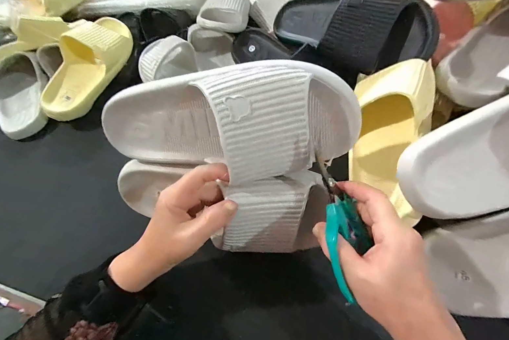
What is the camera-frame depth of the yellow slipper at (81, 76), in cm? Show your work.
Edge pixels: (120, 21), (46, 115)
Physical size across the line of sight ≈ 23.3 cm
Size in the image = √((120 - 46)² + (115 - 21)²) = 120 px
Focal length ≈ 250 px
Depth = focal length · physical size / size in the image = 250 · 23.3 / 120 = 48.5 cm
